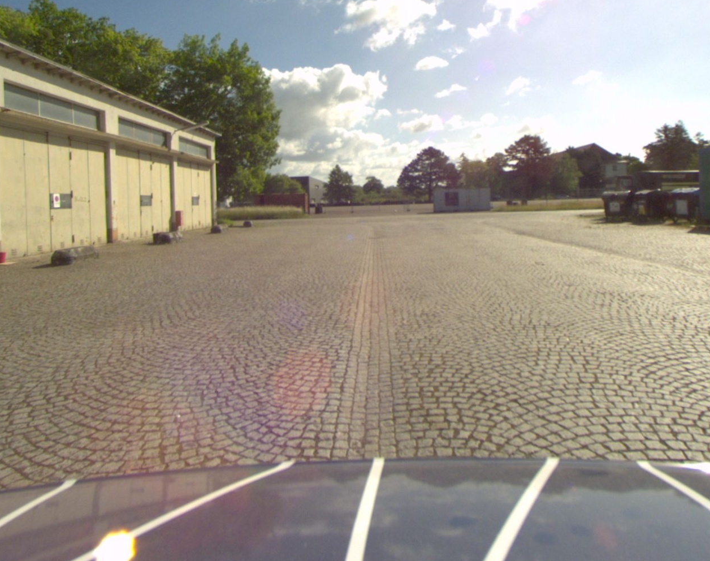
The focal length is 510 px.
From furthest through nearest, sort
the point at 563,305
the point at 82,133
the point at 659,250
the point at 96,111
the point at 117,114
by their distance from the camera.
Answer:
1. the point at 117,114
2. the point at 96,111
3. the point at 82,133
4. the point at 659,250
5. the point at 563,305

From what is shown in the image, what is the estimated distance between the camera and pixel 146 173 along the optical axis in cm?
2197

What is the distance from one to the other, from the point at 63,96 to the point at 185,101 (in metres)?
16.1

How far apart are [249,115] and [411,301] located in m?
28.5

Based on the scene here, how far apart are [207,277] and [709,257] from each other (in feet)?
36.9

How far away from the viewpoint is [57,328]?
713 cm

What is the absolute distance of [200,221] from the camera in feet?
94.0

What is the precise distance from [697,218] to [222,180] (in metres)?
26.2

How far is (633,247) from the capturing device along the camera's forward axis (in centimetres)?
1377

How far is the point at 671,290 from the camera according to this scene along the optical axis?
7.93 meters

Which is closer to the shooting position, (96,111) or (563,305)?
(563,305)

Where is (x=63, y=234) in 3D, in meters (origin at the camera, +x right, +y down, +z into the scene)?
(-9.02, -1.52, 16.46)

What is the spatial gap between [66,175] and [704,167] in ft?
75.2

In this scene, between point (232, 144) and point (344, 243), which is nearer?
point (344, 243)

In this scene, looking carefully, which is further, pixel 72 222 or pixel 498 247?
pixel 72 222

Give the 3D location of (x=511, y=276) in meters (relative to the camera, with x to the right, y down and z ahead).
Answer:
(2.99, -0.10, 9.72)

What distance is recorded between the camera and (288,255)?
1539 cm

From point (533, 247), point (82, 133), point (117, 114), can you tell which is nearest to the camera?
point (533, 247)

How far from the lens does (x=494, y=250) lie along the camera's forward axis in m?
14.2

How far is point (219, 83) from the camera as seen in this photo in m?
31.8

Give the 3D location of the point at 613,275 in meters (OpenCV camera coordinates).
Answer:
(4.88, -0.12, 9.55)

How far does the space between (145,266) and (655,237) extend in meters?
15.1

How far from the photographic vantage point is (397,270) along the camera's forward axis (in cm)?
1193
